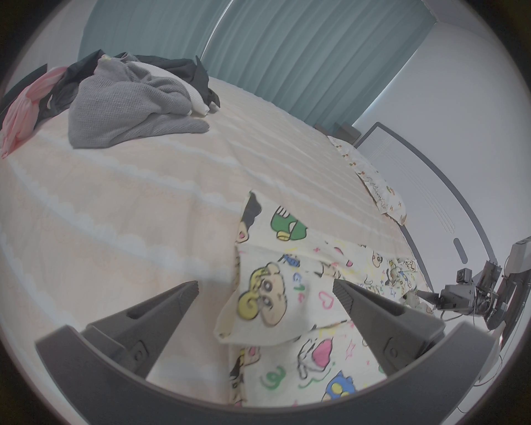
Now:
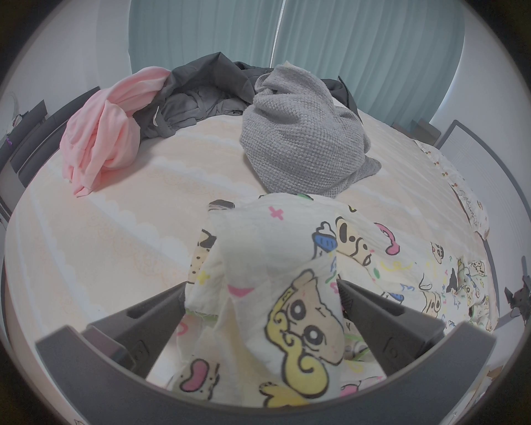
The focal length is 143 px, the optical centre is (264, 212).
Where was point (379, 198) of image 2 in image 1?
[174, 146]
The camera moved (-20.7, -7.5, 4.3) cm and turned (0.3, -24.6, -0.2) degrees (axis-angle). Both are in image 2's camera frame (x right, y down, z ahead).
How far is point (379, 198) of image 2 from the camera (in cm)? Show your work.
Same point in image 1: (174, 146)
Lens distortion: too large to triangulate
Depth by eye ≈ 17.0 cm
